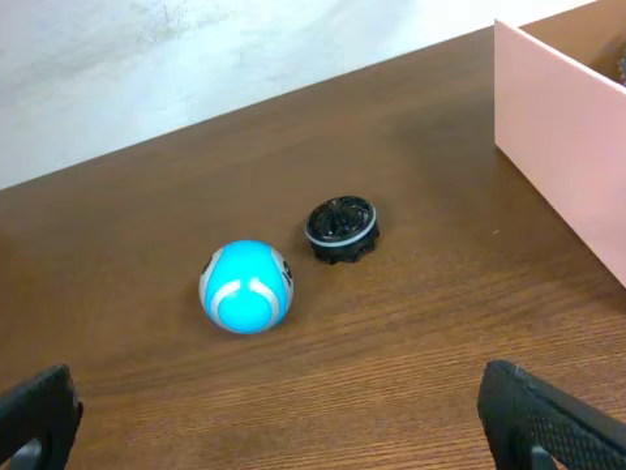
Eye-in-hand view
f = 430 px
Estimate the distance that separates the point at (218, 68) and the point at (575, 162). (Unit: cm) Roughly 44cm.
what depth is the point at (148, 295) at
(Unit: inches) Roughly 14in.
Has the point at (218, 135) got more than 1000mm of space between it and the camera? No.
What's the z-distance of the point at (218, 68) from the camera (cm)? Roughly 55cm.
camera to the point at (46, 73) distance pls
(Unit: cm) Roughly 53cm.
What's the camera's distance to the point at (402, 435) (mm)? Roughly 210mm.
